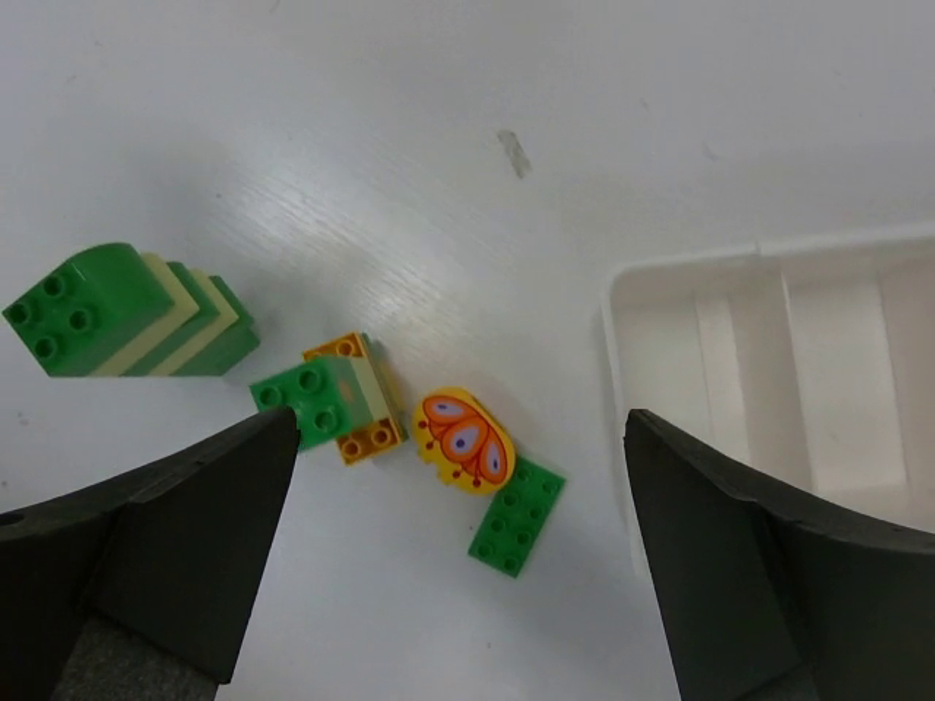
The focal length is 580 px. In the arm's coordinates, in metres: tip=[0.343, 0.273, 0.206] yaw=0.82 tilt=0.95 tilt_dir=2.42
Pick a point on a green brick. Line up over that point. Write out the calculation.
Green brick: pixel (520, 507)
Where the gripper would land: (482, 406)
Error right in the picture ~ 0.021 m
Error up in the picture ~ -0.058 m
Picture right, in the arm's axes = (cos(yaw), sin(yaw)) = (cos(0.82), sin(0.82)) = (0.682, 0.731)
Picture up, in the arm's axes = (-sin(yaw), cos(yaw)) = (-0.731, 0.682)
Move = error right * picture right + error up * picture up = 0.021 * (0.682, 0.731) + (-0.058) * (-0.731, 0.682) = (0.057, -0.024) m
Goal = tip + move = (0.343, 0.273) + (0.057, -0.024) = (0.400, 0.249) m
Distance to move = sqrt(0.057**2 + (-0.024)**2) = 0.062 m
Already lined up (within 0.02 m)? 0.062 >= 0.02, so no
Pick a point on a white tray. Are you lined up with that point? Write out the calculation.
White tray: pixel (786, 354)
Where the gripper would land: (482, 406)
Error right in the picture ~ 0.149 m
Error up in the picture ~ 0.026 m
Picture right, in the arm's axes = (cos(yaw), sin(yaw)) = (cos(0.82), sin(0.82)) = (0.682, 0.731)
Picture up, in the arm's axes = (-sin(yaw), cos(yaw)) = (-0.731, 0.682)
Move = error right * picture right + error up * picture up = 0.149 * (0.682, 0.731) + 0.026 * (-0.731, 0.682) = (0.083, 0.127) m
Goal = tip + move = (0.343, 0.273) + (0.083, 0.127) = (0.426, 0.400) m
Distance to move = sqrt(0.083**2 + 0.127**2) = 0.152 m
Lined up (within 0.02 m)? 0.152 >= 0.02, so no
